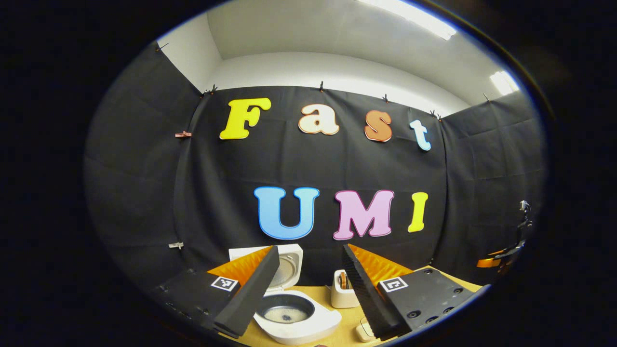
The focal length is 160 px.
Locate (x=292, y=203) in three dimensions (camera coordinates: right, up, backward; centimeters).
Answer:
(-8.6, -15.7, -76.1)

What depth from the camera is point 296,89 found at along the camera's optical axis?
33.96 inches

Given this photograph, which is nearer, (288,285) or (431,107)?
(288,285)

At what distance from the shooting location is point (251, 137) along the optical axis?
0.795m

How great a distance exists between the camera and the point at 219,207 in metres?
0.696

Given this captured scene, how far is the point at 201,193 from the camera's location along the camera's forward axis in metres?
0.698

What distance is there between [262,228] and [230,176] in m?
0.352

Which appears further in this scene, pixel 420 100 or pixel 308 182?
pixel 420 100

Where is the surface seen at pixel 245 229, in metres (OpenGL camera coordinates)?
(-0.333, -0.318, -0.707)

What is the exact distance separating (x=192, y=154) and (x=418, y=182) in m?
1.410

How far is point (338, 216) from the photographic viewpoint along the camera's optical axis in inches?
30.20

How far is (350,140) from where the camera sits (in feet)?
2.735

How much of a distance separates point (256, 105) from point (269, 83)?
248mm

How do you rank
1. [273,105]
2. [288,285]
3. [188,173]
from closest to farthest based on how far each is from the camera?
1. [288,285]
2. [188,173]
3. [273,105]

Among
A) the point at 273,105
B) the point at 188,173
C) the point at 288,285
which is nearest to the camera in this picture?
the point at 288,285

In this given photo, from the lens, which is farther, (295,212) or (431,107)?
(431,107)

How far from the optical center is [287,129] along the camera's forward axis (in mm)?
823

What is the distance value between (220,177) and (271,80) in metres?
0.818

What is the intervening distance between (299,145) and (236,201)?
474mm

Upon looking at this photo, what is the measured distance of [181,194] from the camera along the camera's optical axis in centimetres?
65.5

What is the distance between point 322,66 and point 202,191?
127.4 cm

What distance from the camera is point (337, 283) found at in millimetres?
487

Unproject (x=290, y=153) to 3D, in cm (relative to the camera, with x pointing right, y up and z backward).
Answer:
(-10.0, 13.0, -80.2)
